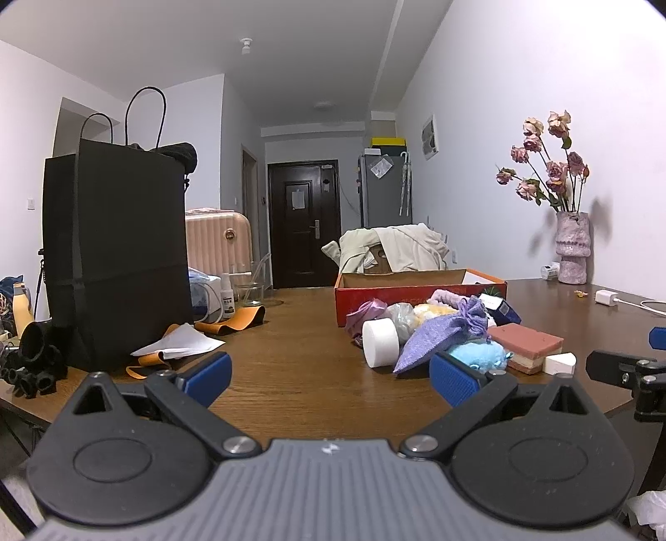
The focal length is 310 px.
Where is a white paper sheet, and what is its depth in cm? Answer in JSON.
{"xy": [186, 341], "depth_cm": 45.4}
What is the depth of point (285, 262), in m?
5.103
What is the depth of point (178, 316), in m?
0.509
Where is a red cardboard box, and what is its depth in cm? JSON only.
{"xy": [398, 290], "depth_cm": 53.0}
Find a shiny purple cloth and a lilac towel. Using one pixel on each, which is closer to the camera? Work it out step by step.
Shiny purple cloth: at (373, 308), depth: about 42.8 cm
Lilac towel: at (440, 333), depth: about 32.9 cm
Depths: 32.9 < 42.8
Closer to the camera: lilac towel
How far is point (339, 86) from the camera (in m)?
3.227
